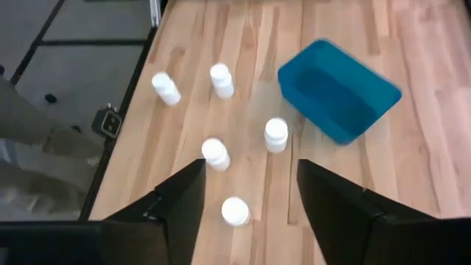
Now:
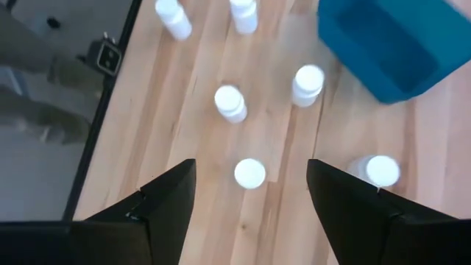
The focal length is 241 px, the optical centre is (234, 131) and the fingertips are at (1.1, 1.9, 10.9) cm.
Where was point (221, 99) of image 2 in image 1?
[207, 150]
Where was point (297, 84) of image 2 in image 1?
[267, 133]
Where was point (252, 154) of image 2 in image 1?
[237, 196]
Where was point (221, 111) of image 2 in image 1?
[208, 160]
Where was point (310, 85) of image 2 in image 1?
[278, 133]
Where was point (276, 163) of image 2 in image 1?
[258, 202]
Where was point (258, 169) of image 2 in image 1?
[242, 207]
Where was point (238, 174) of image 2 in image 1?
[225, 211]
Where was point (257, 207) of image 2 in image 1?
[245, 245]
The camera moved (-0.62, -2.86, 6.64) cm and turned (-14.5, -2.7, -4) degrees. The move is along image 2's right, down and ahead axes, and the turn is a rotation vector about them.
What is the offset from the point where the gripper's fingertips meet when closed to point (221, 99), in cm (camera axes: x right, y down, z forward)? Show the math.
Match in image 1: (207, 150)
Lens distortion: small
Without the rotation = (207, 150) rotated by (14.5, 2.7, 4) degrees = (219, 87)
Parallax in y = 87 - 99 = -12 px
Pixels from centre = 87 - 131 = -44 px
Depth = (focal length * move down - pixels from centre * move ahead) / parallax = (241 * (-2.86) - (-44) * 6.64) / (-12) = (-689.26 - (-292.16)) / (-12) = -397.1 / (-12) = 33.1 cm
Right of the camera = (x - centre x) * depth / focal length = (221 - 234) * 33.1 / 241 = -1.8 cm
Down from the camera = (y - centre y) * depth / focal length = (99 - 131) * 33.1 / 241 = -4.4 cm
From the fingertips = (right, down, depth) - fingertips = (-1.8, -4.4, 33.1) - (1.1, 1.9, 10.9) = (-2.9, -6.3, 22.2) cm
If I closed now, would that point be between the fingertips? no
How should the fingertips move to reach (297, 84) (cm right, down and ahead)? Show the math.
Match in image 1: (267, 133)
Lens distortion: small
Without the rotation = (267, 133) rotated by (14.5, 2.7, 4) degrees = (282, 73)
Parallax in x = 282 - 297 = -15 px
Pixels from centre = 282 - 234 = 48 px
Depth = (focal length * move right - pixels from centre * move ahead) / parallax = (241 * (-0.62) - 48 * 6.64) / (-15) = (-149.42 - 318.72) / (-15) = -468.14 / (-15) = 31.2 cm
Right of the camera = (x - centre x) * depth / focal length = (297 - 234) * 31.2 / 241 = 8.2 cm
Down from the camera = (y - centre y) * depth / focal length = (84 - 131) * 31.2 / 241 = -6.1 cm
From the fingertips = (right, down, depth) - fingertips = (8.2, -6.1, 31.2) - (1.1, 1.9, 10.9) = (7.1, -8.0, 20.3) cm
If I closed now, would that point be between the fingertips? no
